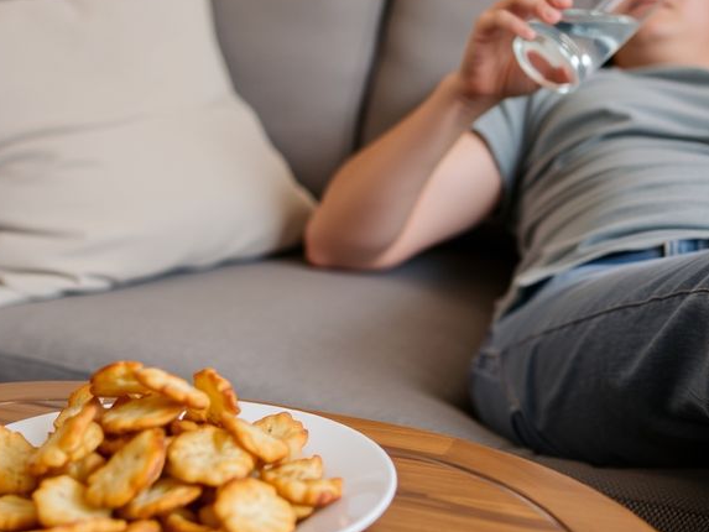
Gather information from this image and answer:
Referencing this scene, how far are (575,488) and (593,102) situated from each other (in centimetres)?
81

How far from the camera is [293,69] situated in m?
1.80

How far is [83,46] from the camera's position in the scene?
1.66 meters

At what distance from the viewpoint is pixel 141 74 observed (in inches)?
66.1

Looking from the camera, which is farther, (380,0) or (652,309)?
(380,0)

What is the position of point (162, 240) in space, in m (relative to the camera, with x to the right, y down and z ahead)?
(-0.27, -0.04, 1.56)

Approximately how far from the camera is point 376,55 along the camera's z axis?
1835 millimetres

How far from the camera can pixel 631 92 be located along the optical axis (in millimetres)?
1447

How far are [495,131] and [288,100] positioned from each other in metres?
0.44

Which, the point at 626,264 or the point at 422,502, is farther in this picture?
the point at 626,264

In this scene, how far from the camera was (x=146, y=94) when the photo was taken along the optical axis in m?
1.67

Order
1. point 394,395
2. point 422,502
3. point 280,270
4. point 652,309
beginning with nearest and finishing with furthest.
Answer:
point 422,502 → point 652,309 → point 394,395 → point 280,270

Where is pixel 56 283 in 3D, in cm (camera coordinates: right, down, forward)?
(-39, 2, 149)

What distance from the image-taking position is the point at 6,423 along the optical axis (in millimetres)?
837

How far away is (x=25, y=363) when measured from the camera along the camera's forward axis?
4.39 feet

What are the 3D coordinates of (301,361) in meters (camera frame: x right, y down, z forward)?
(-0.06, 0.11, 1.28)

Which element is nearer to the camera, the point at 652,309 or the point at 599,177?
the point at 652,309

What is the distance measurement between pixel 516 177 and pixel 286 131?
17.3 inches

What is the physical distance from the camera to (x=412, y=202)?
142 centimetres

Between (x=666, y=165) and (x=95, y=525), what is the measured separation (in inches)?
37.2

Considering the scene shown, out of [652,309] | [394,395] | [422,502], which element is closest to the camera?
[422,502]

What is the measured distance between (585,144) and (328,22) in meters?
0.56

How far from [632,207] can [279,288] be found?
509mm
